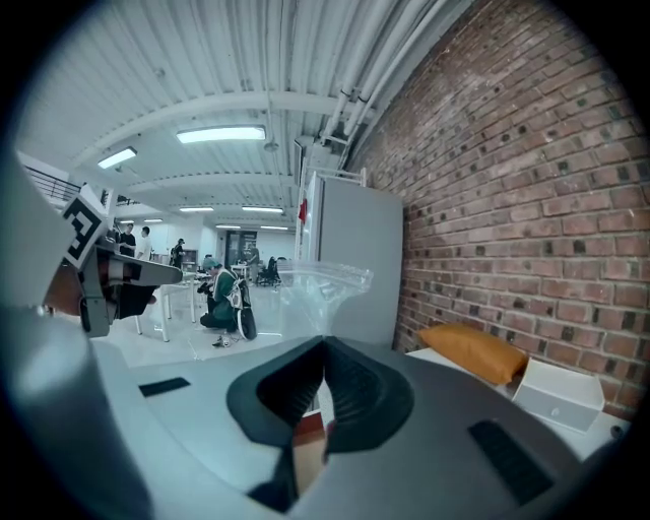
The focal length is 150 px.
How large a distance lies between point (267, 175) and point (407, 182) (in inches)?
121.50

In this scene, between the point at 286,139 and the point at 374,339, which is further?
the point at 286,139

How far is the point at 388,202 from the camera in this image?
81.5 cm

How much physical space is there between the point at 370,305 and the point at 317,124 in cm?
232.2

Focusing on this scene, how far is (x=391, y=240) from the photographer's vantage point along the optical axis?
0.819 metres

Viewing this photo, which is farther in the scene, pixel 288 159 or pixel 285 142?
pixel 288 159

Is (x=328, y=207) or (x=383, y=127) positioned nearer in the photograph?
(x=328, y=207)

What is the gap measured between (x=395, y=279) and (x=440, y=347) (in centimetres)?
45.0

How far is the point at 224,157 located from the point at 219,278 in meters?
2.331

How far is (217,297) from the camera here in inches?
65.51

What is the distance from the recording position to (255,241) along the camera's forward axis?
4039mm

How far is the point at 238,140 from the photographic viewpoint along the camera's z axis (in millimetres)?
1847

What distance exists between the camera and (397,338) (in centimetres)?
88.9

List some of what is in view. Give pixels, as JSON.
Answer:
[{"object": "clear plastic bag", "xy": [316, 288]}]

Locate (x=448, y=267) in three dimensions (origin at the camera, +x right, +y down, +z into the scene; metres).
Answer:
(0.547, 0.028, 0.597)

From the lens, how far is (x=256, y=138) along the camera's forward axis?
4.729ft

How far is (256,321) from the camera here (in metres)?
2.289

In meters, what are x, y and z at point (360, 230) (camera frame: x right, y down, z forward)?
(0.159, -0.162, 0.766)
